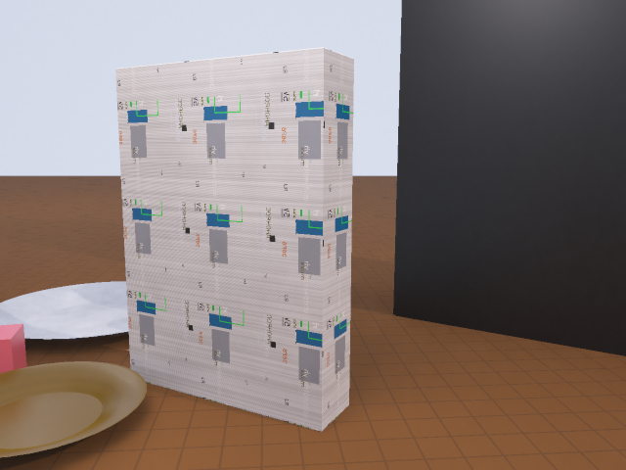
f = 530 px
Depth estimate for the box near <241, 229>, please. approx. 16.6 in
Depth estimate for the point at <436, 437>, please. approx. 15.9 in
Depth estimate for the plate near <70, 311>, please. approx. 27.8 in
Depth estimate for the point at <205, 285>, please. approx. 17.6 in
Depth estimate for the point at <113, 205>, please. approx. 86.0 in
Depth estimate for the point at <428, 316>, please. approx. 26.9 in
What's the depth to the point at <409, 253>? approx. 27.0 in
